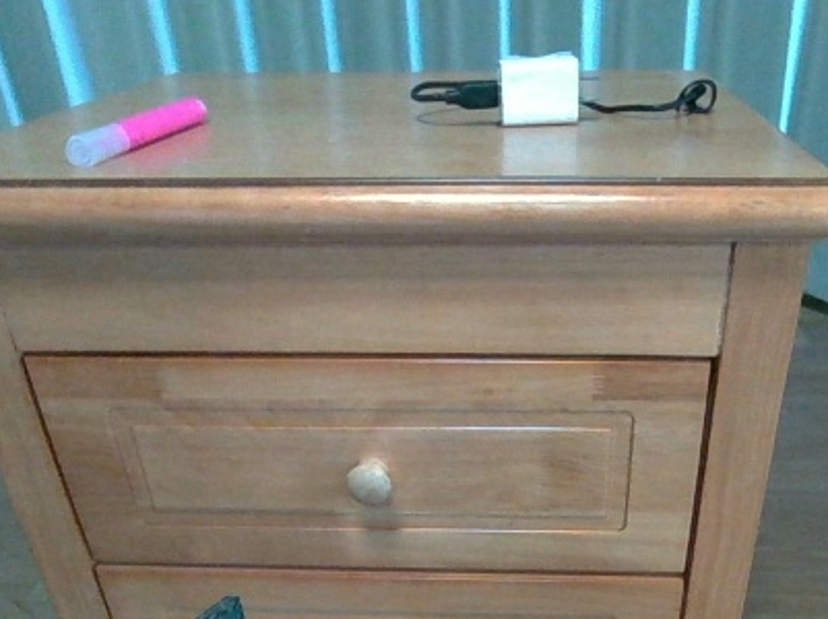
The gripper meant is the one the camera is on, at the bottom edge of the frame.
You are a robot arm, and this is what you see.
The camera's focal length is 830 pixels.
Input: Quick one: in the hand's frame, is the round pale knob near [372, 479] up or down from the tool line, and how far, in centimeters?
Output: 17.9 centimeters down
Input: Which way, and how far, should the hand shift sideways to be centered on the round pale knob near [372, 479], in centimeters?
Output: 8.1 centimeters left
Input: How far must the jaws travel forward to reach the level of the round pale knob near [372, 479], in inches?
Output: about 11.9 inches
